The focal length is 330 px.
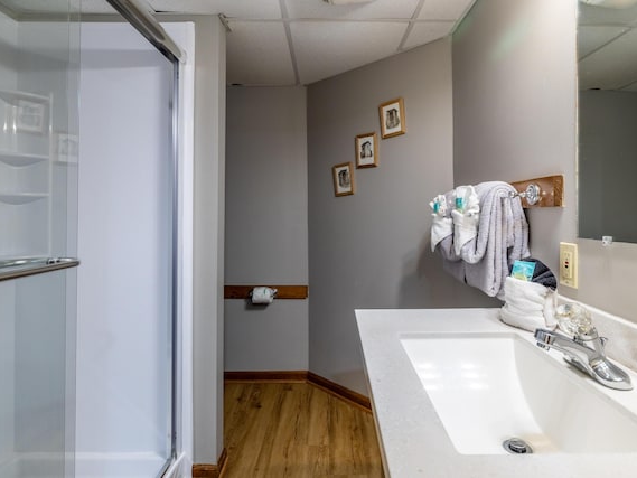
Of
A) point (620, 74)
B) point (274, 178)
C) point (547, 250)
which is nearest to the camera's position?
point (620, 74)

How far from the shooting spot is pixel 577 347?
2.21 feet

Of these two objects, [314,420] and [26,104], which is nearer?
[26,104]

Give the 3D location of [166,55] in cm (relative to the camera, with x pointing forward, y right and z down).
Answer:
(146, -68, -82)

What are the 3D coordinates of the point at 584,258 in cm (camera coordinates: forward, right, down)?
(86, 70, 5)

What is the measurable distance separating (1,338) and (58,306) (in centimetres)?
29

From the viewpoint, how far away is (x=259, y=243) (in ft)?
8.11

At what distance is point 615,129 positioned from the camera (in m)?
0.77

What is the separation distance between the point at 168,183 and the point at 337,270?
119 centimetres

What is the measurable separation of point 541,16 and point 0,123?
2047mm

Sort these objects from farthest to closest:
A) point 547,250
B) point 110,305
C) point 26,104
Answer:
point 110,305 → point 26,104 → point 547,250

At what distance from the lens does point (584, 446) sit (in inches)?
24.7

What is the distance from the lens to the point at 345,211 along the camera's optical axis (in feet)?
7.22

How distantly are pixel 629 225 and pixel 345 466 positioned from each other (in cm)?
158

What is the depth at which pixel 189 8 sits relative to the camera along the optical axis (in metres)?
1.52

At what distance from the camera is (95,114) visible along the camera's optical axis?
1.58m

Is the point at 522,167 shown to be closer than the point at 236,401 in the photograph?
Yes

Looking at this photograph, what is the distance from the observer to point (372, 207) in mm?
2057

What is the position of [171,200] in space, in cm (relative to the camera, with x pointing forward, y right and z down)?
(154, -70, -18)

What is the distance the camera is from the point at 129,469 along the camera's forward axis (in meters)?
1.58

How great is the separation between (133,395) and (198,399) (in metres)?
0.34

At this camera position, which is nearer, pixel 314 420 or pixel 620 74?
pixel 620 74

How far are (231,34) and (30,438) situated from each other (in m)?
2.12
